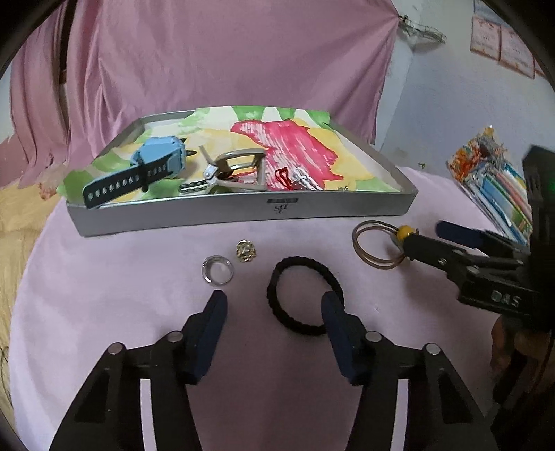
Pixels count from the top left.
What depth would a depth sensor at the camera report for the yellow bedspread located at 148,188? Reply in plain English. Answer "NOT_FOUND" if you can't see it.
NOT_FOUND
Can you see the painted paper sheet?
yes
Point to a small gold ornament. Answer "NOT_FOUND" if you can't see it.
245,251
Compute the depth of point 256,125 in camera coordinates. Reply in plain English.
About 30.7 centimetres from the camera.
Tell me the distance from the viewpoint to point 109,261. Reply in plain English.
12.4 centimetres from the camera.
